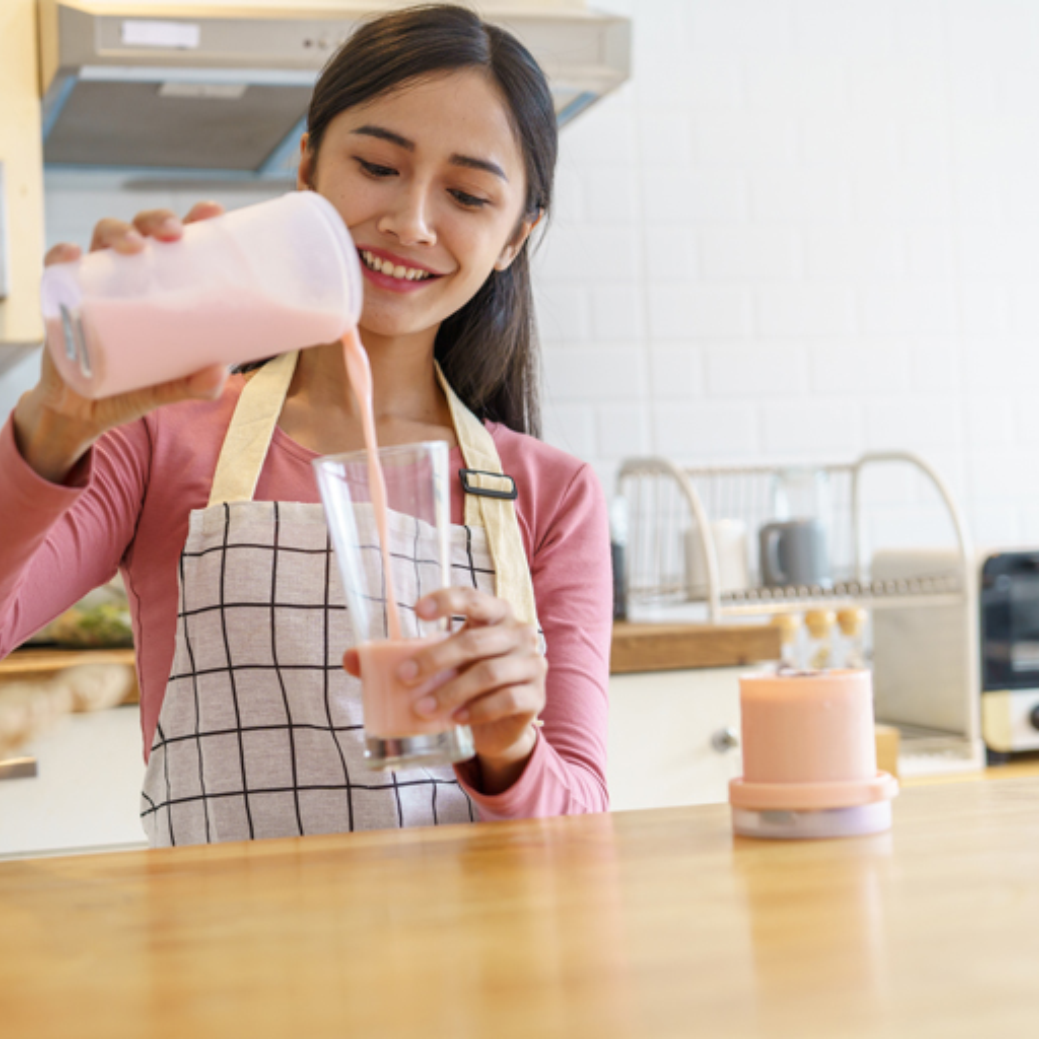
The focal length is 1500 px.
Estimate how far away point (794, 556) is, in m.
2.537
